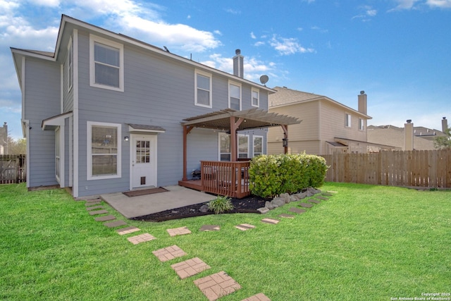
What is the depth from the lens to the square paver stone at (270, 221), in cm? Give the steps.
Opposite edges: (261, 219), (278, 222)
Actual size parallel to the image plane ≈ 35.9 cm
Size in the image = √((278 − 261)² + (222 − 219)²) = 17 px
Focal length ≈ 210 px
Distance from the camera = focal length × actual size ÷ size in the image = 210 × 35.9 ÷ 17 = 443.5 cm
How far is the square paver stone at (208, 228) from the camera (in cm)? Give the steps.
Opposite edges: (199, 228), (220, 227)
Actual size parallel to the image plane ≈ 38.6 cm
Size in the image = √((220 − 199)² + (228 − 227)²) = 21 px
Distance from the camera = focal length × actual size ÷ size in the image = 210 × 38.6 ÷ 21 = 386.0 cm
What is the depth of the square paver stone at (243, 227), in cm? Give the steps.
Opposite edges: (235, 227), (254, 226)
Actual size parallel to the image plane ≈ 37.4 cm
Size in the image = √((254 − 235)² + (227 − 226)²) = 19 px
Distance from the camera = focal length × actual size ÷ size in the image = 210 × 37.4 ÷ 19 = 413.4 cm
